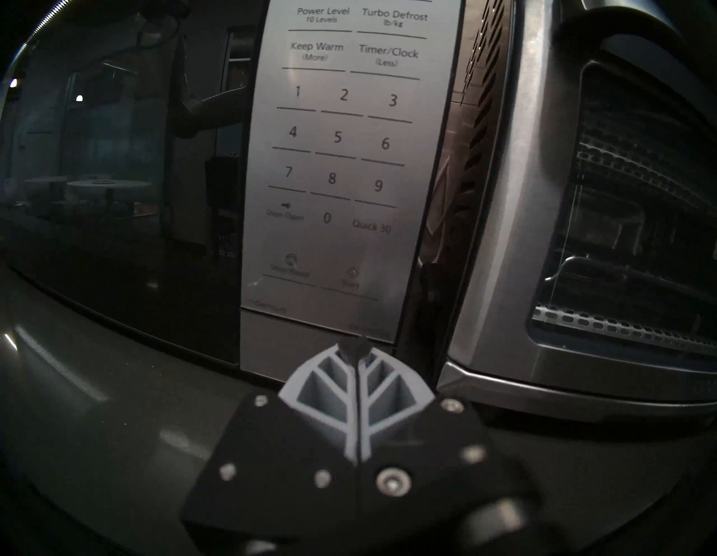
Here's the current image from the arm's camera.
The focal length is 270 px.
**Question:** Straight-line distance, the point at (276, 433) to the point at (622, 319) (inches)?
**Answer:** approx 6.6 in

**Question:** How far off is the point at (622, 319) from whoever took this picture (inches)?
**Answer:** 4.6 in or so.

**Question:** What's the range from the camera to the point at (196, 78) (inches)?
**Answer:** Approximately 4.6 in.

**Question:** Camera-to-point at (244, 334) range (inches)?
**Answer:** Somewhere near 5.9 in.

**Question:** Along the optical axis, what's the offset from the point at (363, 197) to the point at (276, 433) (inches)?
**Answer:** Just about -2.2 in.

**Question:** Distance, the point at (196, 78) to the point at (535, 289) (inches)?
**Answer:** 7.6 in or so.

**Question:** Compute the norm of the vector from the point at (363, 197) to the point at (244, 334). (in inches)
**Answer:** The distance is about 4.0 in.

